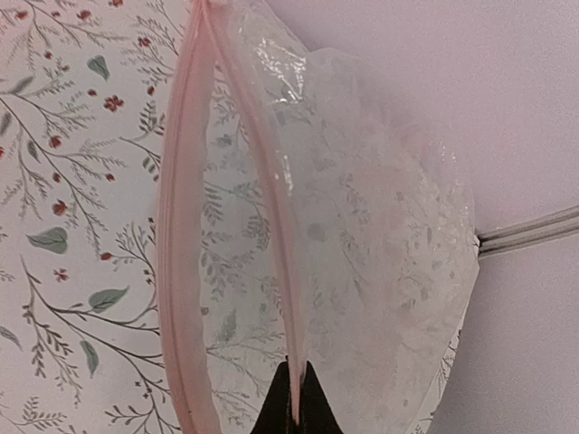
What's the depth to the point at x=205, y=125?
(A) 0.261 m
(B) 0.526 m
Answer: A
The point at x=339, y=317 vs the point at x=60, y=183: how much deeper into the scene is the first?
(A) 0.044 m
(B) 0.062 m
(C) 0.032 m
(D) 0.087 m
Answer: D
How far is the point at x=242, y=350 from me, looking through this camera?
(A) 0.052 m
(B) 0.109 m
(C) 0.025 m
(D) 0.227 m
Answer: D
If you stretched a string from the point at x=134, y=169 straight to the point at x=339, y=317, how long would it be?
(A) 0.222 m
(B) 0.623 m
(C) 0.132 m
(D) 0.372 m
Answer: A
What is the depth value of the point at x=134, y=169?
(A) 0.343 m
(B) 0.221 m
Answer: B
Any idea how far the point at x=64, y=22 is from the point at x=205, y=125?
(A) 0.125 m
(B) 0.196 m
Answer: B
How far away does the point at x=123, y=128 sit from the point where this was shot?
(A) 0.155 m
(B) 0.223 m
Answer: B
